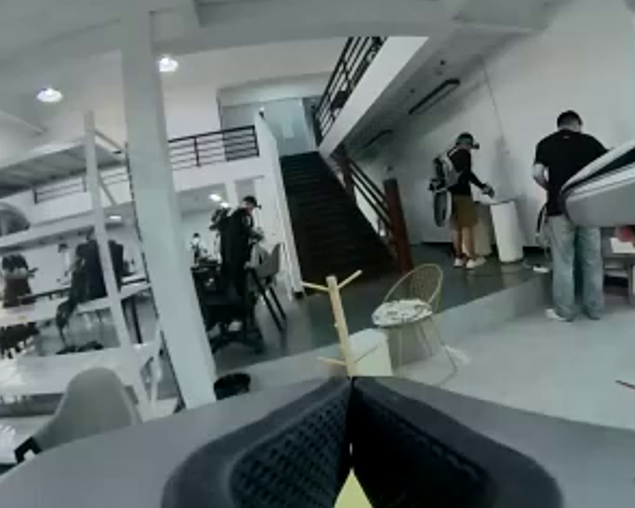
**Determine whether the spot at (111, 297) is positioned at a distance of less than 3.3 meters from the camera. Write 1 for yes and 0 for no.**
1

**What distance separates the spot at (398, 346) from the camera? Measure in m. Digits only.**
2.37

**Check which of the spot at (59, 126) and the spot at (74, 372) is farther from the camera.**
spot at (59, 126)

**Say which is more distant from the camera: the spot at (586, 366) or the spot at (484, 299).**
spot at (484, 299)

